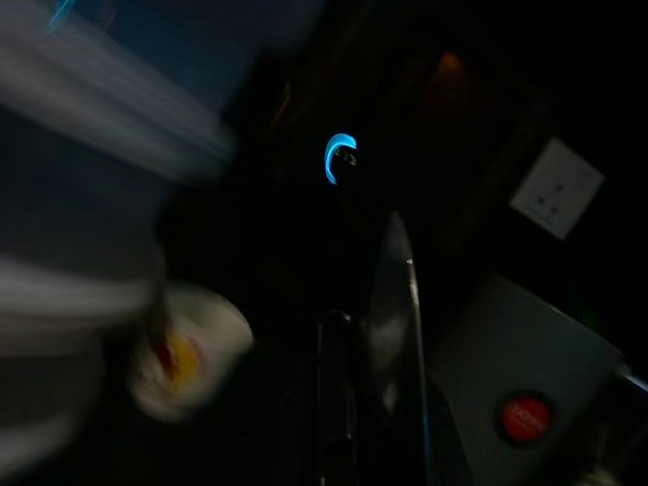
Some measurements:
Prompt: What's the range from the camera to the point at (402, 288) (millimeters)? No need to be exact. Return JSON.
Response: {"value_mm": 68}

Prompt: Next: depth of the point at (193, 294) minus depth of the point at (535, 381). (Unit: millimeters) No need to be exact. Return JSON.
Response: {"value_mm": 86}

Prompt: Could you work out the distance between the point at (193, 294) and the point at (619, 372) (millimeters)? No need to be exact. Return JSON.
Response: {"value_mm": 366}

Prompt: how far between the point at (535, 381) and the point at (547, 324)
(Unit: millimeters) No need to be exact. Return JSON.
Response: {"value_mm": 43}

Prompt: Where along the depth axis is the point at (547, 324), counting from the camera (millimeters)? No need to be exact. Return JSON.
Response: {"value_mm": 307}

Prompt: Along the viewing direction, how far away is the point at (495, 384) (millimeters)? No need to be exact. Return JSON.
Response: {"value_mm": 313}

